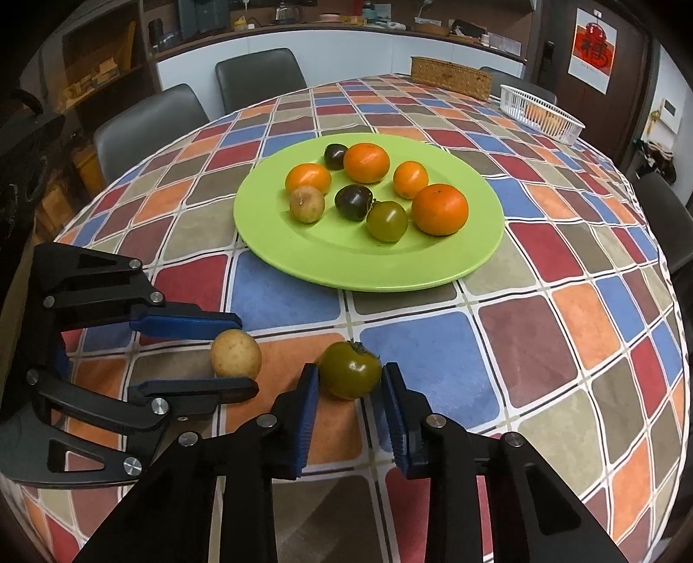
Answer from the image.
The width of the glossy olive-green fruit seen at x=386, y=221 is 2.7 cm.
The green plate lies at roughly 16.4 cm from the camera.
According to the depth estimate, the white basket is 43.0 cm from the camera.
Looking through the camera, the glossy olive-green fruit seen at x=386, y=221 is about 16.5 cm away.
